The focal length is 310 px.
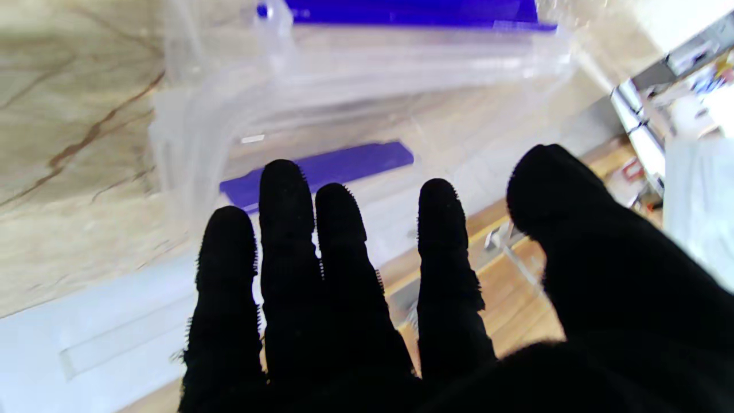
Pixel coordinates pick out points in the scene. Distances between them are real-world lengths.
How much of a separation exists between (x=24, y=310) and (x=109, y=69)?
316 millimetres

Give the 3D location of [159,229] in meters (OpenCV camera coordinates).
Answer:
(-0.176, 0.020, 0.265)

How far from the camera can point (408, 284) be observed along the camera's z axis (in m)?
0.49

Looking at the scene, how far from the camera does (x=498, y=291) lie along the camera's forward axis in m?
0.54

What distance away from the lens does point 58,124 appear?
0.425 feet

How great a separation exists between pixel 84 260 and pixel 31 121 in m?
0.18

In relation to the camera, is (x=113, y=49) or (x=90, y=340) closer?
(x=113, y=49)

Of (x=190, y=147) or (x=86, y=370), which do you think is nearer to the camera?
(x=190, y=147)

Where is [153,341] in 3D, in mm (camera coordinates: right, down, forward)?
(-230, 146, 336)

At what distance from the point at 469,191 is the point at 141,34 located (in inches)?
23.55

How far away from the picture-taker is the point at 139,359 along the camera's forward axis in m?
0.33

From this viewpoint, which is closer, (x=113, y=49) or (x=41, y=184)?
(x=113, y=49)

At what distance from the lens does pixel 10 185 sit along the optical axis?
14.6 centimetres

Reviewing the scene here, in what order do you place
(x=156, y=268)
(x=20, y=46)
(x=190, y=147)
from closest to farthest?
(x=20, y=46) < (x=190, y=147) < (x=156, y=268)

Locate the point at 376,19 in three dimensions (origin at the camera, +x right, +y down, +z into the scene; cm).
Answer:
(0.5, -9.4, 15.8)

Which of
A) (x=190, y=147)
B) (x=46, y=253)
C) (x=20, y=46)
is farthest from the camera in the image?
(x=46, y=253)

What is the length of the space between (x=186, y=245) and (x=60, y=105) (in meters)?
0.23

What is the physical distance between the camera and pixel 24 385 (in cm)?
28.1

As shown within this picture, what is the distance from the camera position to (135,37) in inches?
4.41

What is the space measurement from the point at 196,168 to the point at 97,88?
8.6 centimetres

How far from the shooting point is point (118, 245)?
25.7 centimetres

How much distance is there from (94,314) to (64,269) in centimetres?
9.7

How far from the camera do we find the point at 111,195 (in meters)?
0.19
